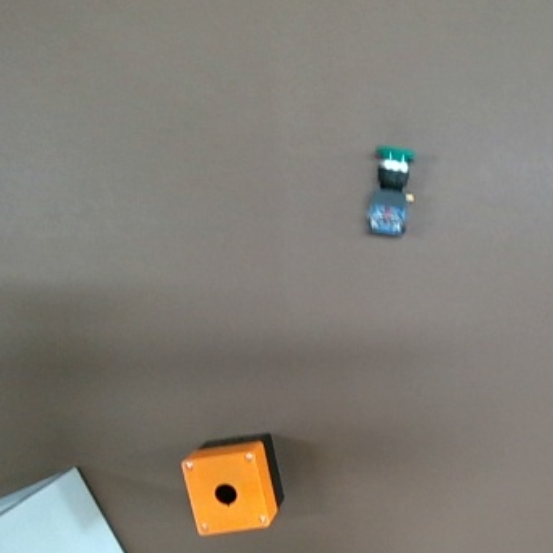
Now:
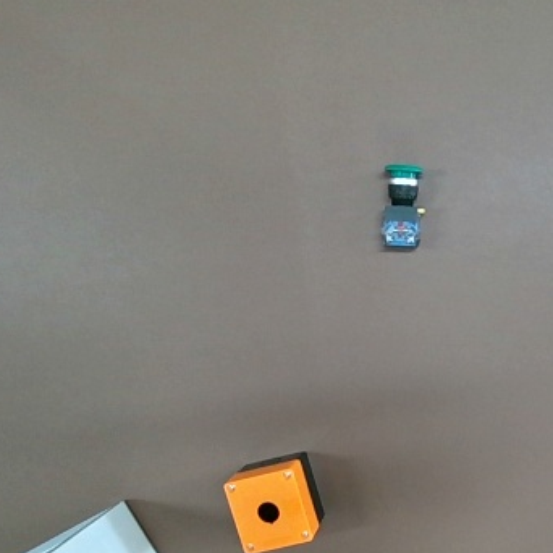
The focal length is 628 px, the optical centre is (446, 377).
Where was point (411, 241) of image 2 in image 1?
[397, 229]
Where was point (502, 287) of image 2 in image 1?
[485, 283]
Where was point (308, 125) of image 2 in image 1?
[299, 94]
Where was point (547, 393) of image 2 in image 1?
[521, 395]
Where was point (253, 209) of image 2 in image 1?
[233, 177]
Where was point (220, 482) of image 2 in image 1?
[178, 458]
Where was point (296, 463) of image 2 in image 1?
[259, 445]
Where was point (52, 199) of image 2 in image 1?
[17, 145]
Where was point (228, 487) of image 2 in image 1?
[186, 465]
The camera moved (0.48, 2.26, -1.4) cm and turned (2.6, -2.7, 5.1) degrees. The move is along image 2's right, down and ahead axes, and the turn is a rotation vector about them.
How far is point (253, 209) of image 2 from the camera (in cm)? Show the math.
Same point in image 1: (233, 177)
Lens distortion: small
With the camera's turn undone = (233, 177) rotated by (-2.6, 2.7, -5.1) degrees = (253, 228)
Shift in y = 228 - 209 = 19 px
Pixels from centre = 228 - 377 = -149 px
Depth = (focal length * move down - pixels from centre * move ahead) / shift = (628 * 2.26 - (-149) * (-1.4)) / 19 = (1419.28 - 208.6) / 19 = 1210.68 / 19 = 63.7 cm
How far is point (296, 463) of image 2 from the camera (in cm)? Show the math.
Same point in image 1: (259, 445)
Lens distortion: small
With the camera's turn undone = (259, 445) rotated by (-2.6, 2.7, -5.1) degrees = (298, 488)
Shift in y = 488 - 463 = 25 px
Pixels from centre = 488 - 377 = 111 px
Depth = (focal length * move down - pixels from centre * move ahead) / shift = (628 * 2.26 - 111 * (-1.4)) / 25 = (1419.28 - (-155.4)) / 25 = 1574.68 / 25 = 63.0 cm
